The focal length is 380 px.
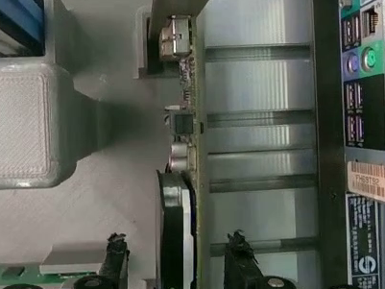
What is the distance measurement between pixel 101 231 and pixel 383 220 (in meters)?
0.164

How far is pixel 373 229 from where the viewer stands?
22.7 cm

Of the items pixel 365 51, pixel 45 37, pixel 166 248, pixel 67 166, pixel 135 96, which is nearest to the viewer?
pixel 67 166

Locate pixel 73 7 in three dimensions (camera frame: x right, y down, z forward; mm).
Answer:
(-70, -81, 216)

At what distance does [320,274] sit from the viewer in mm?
233

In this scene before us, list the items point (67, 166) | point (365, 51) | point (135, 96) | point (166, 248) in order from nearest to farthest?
point (67, 166) < point (166, 248) < point (365, 51) < point (135, 96)

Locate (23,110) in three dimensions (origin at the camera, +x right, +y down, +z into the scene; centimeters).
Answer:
(-3.6, -0.7, 7.8)

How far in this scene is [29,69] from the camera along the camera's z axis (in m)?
0.079

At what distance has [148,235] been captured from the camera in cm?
22.6

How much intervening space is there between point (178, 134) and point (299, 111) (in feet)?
0.360

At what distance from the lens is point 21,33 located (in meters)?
0.153

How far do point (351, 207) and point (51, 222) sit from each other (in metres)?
0.175

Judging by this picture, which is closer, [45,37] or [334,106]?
[45,37]

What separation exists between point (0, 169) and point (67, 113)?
19 mm

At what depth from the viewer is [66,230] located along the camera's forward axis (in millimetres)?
219

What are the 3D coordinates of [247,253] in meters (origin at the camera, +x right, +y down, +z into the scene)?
(0.020, 0.040, 0.142)

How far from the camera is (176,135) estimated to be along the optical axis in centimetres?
17.0

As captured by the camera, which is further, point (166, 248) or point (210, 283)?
point (210, 283)

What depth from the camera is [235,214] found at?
23.6 centimetres

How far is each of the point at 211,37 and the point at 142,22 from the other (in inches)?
2.41

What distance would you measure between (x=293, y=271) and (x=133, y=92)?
14.8 cm

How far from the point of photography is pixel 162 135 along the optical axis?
0.224m

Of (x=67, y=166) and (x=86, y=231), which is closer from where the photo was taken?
(x=67, y=166)
